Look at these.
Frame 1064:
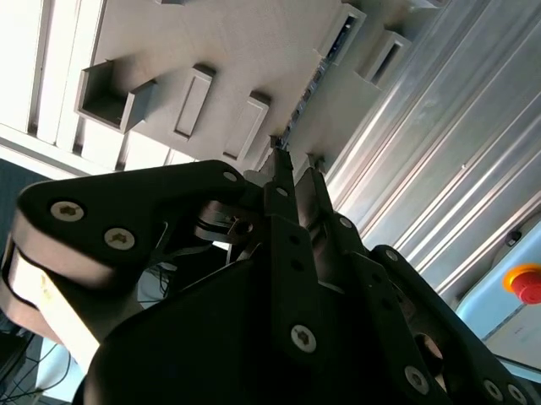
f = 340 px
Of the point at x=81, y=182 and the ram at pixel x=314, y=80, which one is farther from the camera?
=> The ram at pixel x=314, y=80
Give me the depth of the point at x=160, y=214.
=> 8.9 cm
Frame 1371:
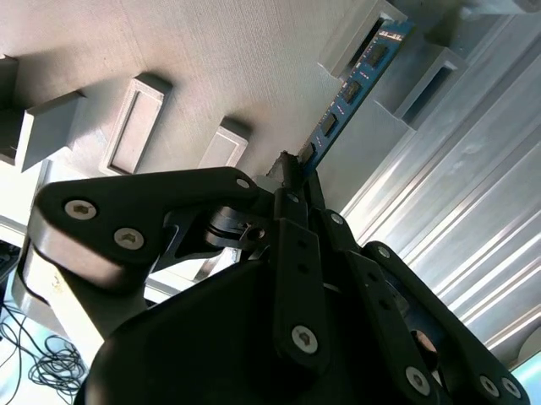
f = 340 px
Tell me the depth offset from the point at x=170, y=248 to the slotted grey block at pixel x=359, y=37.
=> 3.8 cm
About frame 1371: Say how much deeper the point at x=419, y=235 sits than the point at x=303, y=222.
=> 10.8 cm
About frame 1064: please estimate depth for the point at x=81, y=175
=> 31.8 cm
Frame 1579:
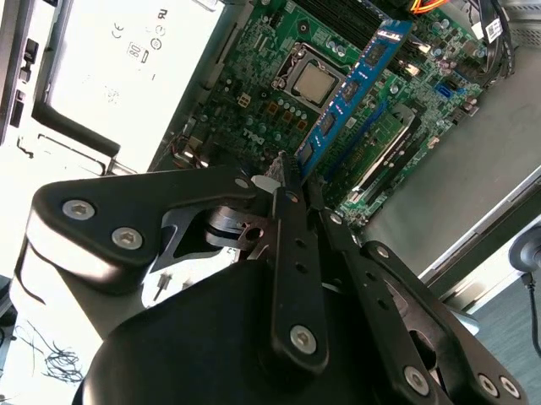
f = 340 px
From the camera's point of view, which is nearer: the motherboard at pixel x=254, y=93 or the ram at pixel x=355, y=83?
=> The ram
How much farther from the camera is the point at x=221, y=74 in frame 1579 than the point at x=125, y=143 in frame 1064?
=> 4.5 cm
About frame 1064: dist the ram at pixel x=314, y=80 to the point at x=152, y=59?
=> 12.5 cm
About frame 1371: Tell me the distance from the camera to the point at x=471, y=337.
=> 9.6 cm
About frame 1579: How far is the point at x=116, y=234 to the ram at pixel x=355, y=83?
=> 12.0 cm
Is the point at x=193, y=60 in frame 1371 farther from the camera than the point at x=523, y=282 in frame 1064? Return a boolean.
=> False
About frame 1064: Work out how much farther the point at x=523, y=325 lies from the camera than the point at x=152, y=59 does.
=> 9.1 cm
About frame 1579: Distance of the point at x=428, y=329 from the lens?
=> 9.8 cm
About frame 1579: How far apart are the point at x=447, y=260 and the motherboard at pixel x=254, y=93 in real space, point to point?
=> 24.2 cm
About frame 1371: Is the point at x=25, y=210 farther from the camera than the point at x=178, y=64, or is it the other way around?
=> The point at x=25, y=210
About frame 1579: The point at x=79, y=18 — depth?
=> 19.4 cm
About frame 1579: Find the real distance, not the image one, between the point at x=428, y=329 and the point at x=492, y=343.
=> 243.3 cm
